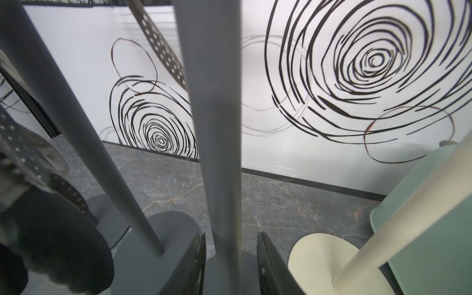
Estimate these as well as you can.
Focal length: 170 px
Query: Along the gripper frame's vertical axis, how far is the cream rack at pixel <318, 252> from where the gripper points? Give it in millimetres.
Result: Down 172 millimetres.
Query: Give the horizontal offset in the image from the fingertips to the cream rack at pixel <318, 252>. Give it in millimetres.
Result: Right 139 millimetres.
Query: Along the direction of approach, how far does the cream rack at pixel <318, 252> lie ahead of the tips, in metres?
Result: 0.104 metres.
